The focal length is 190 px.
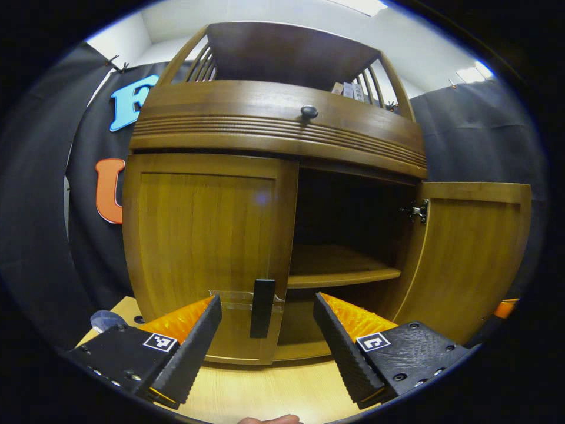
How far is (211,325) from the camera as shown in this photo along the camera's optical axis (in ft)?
0.350

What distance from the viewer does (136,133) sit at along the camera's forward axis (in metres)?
0.192

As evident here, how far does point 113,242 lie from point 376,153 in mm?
831

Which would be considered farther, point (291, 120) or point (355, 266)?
point (355, 266)

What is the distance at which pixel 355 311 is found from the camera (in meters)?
0.106

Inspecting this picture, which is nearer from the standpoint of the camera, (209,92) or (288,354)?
(209,92)

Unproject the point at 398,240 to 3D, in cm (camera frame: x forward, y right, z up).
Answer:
(33.0, 23.7, -6.4)

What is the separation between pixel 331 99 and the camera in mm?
251

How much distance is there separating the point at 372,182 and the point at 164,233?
38.1 centimetres

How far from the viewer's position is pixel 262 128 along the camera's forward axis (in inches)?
9.08

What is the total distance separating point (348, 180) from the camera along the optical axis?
35.0cm

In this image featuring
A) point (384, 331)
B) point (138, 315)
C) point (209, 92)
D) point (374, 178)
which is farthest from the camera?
point (138, 315)

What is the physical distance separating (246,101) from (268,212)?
187 millimetres

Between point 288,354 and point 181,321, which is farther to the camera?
point 288,354

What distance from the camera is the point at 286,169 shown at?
0.247 metres

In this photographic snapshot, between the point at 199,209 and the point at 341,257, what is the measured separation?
316 millimetres

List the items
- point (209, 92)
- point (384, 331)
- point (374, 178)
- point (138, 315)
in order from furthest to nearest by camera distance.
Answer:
point (138, 315)
point (374, 178)
point (209, 92)
point (384, 331)

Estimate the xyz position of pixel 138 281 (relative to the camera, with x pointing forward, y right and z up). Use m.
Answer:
(0.223, -0.237, -0.131)

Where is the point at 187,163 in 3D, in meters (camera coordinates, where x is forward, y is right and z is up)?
(0.218, -0.124, 0.073)

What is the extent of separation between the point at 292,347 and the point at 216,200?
42.3 cm

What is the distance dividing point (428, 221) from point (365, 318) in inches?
10.41

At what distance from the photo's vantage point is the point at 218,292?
252 millimetres

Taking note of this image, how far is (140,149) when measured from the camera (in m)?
0.197
